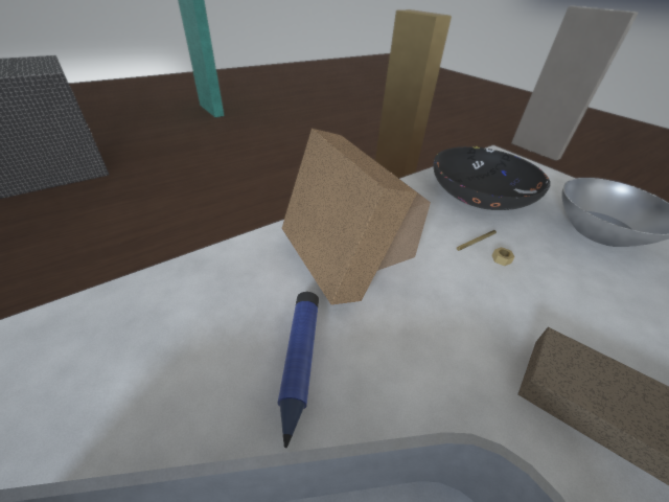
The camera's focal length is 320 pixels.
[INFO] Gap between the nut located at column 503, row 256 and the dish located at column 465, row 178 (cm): 6.2 centimetres
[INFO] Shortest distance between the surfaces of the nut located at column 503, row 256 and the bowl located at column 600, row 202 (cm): 8.5 centimetres
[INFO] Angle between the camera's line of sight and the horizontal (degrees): 41 degrees
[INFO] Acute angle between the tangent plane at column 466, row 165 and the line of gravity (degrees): 48 degrees
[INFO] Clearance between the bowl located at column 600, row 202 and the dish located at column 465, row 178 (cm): 1.2 centimetres
